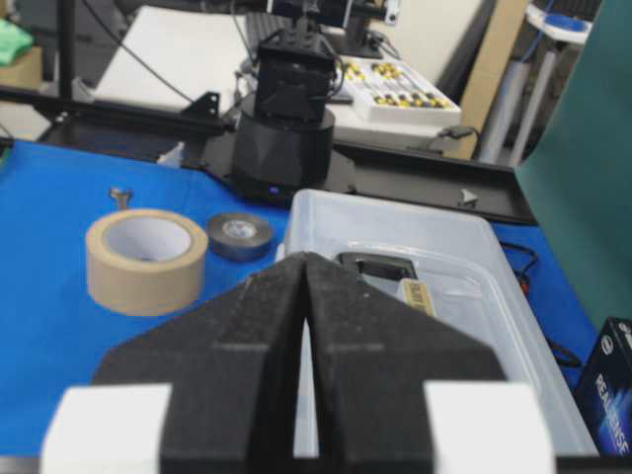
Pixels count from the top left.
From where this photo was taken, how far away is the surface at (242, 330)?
Close to 9.7 centimetres.
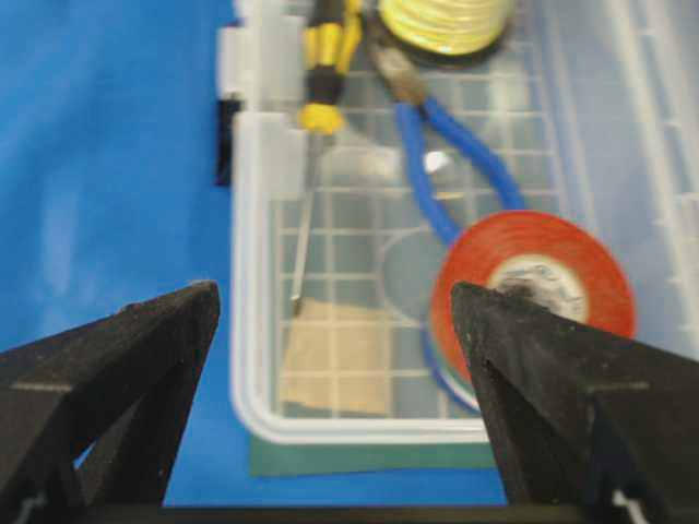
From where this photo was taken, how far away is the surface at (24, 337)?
Close to 32.9 centimetres.
